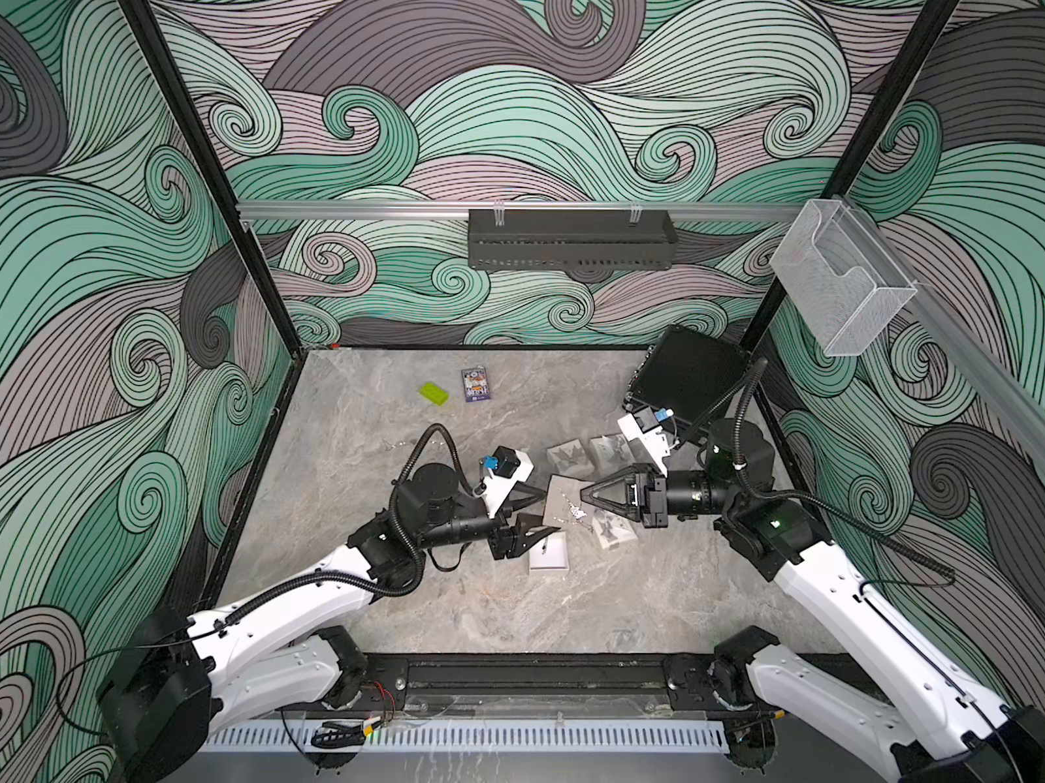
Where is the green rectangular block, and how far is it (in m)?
(430, 390), 1.125 m
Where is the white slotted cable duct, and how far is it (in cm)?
(680, 735), 71.3 cm
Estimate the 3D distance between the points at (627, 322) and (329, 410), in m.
0.770
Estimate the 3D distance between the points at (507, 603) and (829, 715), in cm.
46.8
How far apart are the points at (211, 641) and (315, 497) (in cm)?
54.8
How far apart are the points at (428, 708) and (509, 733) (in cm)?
12.7
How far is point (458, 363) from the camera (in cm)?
120.4
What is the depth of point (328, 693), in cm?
62.7
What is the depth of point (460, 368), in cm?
119.2
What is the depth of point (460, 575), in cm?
86.2
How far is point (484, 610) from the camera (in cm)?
82.5
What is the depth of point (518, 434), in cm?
106.7
